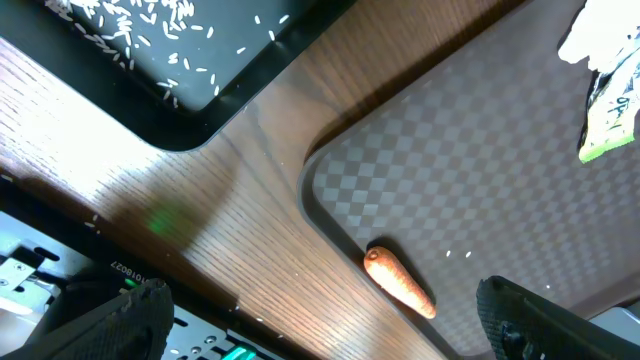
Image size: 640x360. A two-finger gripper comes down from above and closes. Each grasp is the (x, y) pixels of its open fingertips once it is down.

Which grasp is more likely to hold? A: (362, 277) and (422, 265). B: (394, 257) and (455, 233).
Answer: A

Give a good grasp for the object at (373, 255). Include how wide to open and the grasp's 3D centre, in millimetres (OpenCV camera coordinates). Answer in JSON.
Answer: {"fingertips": [[383, 292], [421, 268]], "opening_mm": 44, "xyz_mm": [79, 99, 321]}

